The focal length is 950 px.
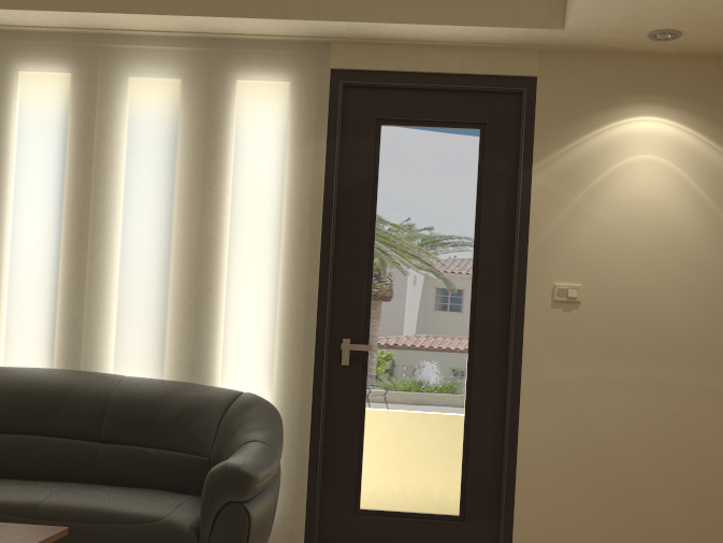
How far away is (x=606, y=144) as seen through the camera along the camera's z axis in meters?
4.62

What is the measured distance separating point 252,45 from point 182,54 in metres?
0.36

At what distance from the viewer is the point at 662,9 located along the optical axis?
4.05 meters

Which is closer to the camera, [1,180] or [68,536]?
[68,536]

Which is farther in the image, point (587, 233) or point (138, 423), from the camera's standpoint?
point (587, 233)

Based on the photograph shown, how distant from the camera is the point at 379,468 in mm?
4649

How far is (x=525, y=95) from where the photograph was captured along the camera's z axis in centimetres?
467

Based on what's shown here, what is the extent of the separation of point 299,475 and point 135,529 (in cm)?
115

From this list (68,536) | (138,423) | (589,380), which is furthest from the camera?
(589,380)

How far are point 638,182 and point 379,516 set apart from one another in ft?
6.74

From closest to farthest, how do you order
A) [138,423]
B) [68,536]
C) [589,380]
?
[68,536] < [138,423] < [589,380]

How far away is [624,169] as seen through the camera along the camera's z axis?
4.61m

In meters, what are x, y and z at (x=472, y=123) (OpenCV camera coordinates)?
(0.55, -0.73, 4.72)

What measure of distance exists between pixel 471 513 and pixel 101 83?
2797mm

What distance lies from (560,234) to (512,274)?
0.30m

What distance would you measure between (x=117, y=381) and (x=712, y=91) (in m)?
3.14

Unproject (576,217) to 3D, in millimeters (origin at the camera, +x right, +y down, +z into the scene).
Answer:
(1040, -259, 4607)

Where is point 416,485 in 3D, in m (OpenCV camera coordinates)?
(0.27, 1.05, 4.63)

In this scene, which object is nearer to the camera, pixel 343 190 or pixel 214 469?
pixel 214 469

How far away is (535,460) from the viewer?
14.9ft

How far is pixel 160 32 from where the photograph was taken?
4782 mm

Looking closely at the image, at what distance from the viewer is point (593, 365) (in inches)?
179

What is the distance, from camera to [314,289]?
4.67 metres
